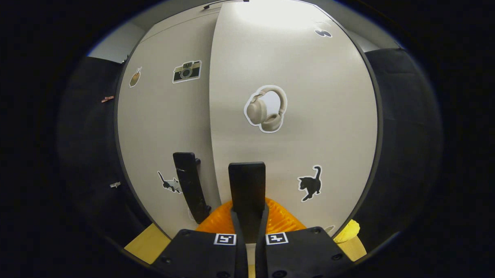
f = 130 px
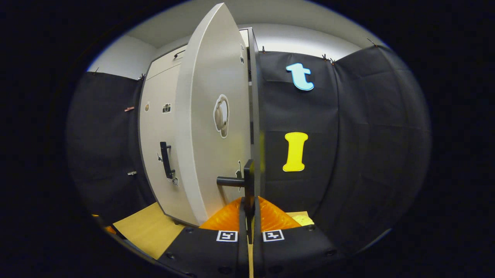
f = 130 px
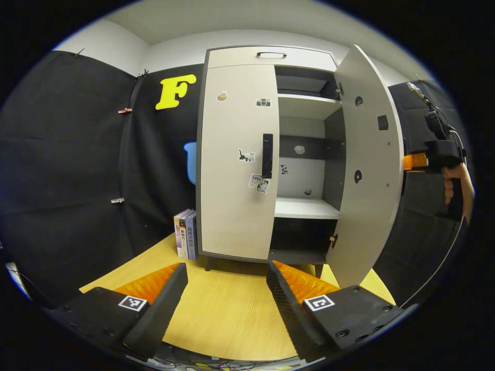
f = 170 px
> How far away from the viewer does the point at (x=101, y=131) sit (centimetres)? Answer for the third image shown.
65.6cm
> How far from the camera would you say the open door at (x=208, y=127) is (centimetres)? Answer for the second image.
11.1cm
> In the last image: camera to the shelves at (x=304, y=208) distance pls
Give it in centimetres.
61.9cm
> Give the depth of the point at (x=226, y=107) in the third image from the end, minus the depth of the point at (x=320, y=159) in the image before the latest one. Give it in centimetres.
-68.3cm
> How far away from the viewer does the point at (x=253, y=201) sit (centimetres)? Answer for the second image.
11.5cm
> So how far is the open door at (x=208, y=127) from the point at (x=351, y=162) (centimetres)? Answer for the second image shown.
93.7cm
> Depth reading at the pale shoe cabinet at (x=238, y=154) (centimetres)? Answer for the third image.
51.0cm
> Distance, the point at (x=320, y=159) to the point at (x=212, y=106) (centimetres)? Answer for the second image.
91.9cm
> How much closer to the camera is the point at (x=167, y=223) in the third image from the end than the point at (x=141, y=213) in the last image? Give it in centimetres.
73.2cm
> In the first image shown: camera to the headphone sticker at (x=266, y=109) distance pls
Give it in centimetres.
12.3cm
